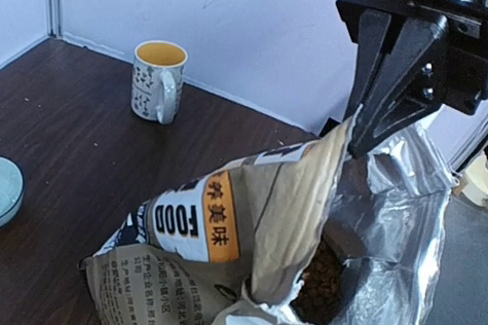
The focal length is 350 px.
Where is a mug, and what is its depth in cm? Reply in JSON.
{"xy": [158, 81], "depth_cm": 53.4}
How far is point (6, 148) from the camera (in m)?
0.512
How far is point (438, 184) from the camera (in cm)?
19.2
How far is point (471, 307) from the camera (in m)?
0.448
